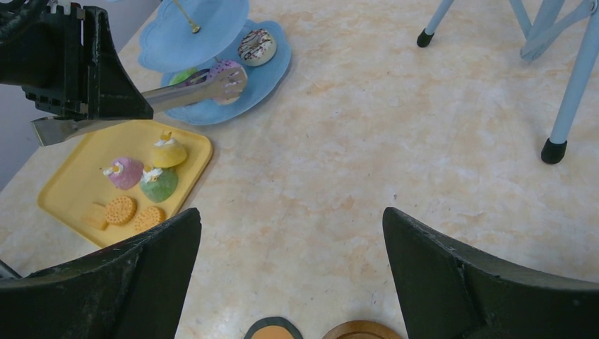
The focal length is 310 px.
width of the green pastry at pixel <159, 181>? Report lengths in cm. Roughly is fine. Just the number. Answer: 5
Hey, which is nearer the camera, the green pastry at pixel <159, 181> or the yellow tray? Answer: green pastry
